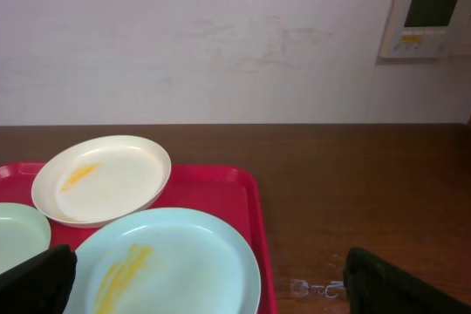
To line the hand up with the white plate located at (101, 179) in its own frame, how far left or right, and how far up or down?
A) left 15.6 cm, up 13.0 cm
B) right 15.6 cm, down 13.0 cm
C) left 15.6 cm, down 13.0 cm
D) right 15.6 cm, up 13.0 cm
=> C
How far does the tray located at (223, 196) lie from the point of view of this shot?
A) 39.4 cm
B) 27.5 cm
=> A
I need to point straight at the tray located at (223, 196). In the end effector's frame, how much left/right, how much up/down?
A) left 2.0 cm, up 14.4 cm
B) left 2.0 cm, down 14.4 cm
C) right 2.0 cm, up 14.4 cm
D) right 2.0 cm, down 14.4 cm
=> D
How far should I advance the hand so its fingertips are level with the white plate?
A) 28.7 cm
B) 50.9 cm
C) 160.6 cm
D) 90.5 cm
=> A
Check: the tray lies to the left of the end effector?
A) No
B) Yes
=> A
